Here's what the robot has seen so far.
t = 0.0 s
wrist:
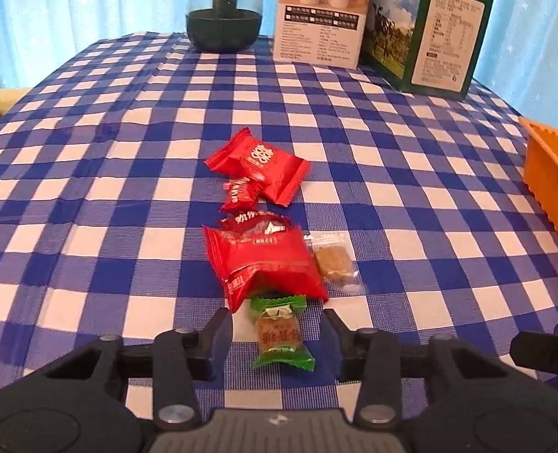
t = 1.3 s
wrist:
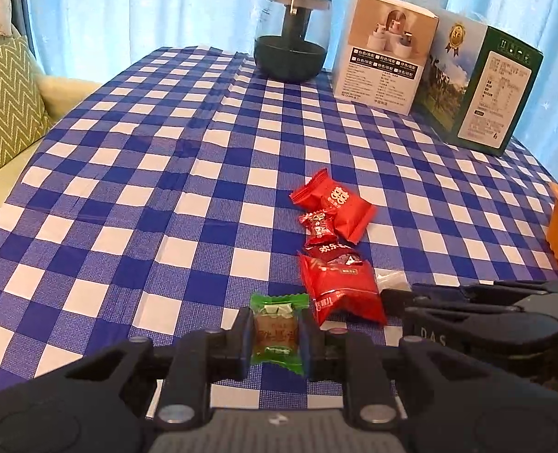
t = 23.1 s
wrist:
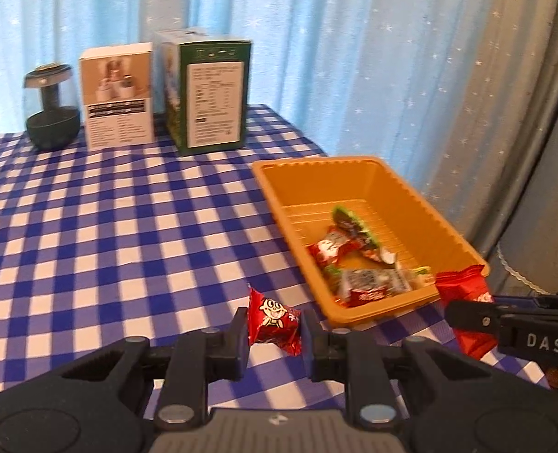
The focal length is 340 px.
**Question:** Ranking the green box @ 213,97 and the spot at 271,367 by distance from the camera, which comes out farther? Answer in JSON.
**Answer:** {"value": "green box @ 213,97"}

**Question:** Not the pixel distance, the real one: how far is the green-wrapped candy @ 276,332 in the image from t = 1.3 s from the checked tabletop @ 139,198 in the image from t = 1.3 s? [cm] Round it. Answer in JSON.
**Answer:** {"value_cm": 20}

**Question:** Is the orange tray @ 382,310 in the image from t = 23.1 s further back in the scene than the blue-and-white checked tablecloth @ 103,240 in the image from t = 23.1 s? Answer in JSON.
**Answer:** {"value": false}

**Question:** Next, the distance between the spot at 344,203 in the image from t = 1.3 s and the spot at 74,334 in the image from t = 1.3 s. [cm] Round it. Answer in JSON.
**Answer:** {"value_cm": 23}

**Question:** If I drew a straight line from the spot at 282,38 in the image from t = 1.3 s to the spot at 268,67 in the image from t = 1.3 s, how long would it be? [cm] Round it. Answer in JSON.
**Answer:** {"value_cm": 6}

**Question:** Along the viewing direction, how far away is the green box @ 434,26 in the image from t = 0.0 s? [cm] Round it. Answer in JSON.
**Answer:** {"value_cm": 38}

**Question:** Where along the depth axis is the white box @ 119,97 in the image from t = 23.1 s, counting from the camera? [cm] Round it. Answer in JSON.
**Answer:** {"value_cm": 55}

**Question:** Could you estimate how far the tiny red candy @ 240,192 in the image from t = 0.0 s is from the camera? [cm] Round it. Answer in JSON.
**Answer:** {"value_cm": 23}

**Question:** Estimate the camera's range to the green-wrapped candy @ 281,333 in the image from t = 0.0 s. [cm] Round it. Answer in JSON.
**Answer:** {"value_cm": 17}

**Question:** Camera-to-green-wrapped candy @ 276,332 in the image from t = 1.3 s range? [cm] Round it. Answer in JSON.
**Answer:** {"value_cm": 14}

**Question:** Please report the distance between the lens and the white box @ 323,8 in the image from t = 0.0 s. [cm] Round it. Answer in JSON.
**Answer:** {"value_cm": 43}

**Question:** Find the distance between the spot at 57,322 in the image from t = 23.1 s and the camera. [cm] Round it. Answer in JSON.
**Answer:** {"value_cm": 30}

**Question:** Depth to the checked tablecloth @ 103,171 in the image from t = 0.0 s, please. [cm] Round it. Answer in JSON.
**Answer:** {"value_cm": 26}

